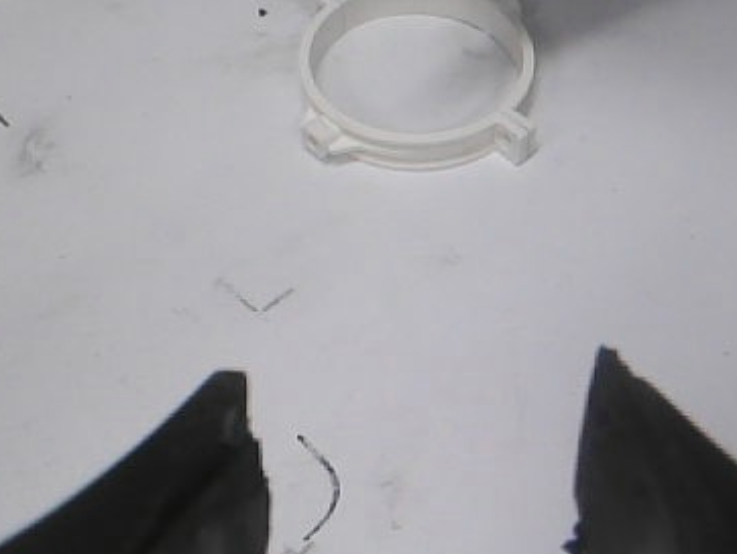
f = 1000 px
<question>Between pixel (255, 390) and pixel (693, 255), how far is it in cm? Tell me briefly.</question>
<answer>I'd say 20.2 centimetres.</answer>
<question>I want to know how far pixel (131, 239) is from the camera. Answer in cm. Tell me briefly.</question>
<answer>The depth is 46.1 centimetres.</answer>
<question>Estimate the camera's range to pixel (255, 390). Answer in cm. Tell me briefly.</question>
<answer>About 41.5 centimetres.</answer>
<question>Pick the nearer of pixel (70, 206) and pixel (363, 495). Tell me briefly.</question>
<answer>Pixel (363, 495).</answer>
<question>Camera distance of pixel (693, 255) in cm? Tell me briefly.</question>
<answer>44.3 centimetres from the camera.</answer>
